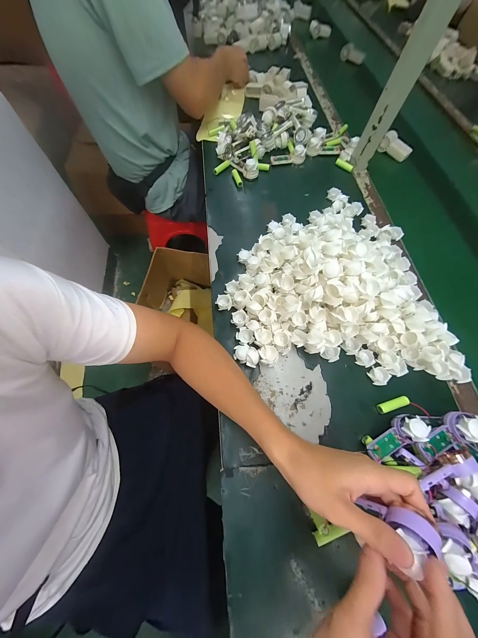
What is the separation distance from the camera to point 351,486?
20.2 cm

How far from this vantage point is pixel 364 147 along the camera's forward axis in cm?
52.7

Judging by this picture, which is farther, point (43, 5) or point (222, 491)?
point (43, 5)

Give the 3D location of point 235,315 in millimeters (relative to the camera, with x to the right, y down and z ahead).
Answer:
(-7, -6, 402)

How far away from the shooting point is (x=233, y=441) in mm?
335

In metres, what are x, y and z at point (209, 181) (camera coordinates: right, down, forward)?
(-0.074, -0.349, 0.552)

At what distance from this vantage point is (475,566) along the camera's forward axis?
0.27 metres

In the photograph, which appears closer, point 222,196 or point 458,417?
point 458,417

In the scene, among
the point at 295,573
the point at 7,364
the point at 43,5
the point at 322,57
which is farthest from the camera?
the point at 322,57

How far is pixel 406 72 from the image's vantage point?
1.323ft

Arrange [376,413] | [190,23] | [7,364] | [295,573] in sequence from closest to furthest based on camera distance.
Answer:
[7,364], [295,573], [376,413], [190,23]

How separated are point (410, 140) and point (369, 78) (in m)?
0.52

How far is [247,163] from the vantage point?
532 millimetres

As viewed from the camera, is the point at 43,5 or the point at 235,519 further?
the point at 43,5

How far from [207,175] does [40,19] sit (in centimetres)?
51.8

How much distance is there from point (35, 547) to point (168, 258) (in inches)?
33.60

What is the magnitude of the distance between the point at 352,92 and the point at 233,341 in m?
1.18

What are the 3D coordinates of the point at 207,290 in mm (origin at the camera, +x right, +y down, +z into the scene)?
(-162, -144, 1106)

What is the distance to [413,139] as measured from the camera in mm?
593

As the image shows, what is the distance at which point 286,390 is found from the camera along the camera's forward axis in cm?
36.7

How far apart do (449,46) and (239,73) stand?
897 millimetres

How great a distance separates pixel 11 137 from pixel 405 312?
111.3cm

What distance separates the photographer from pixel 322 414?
1.159 ft
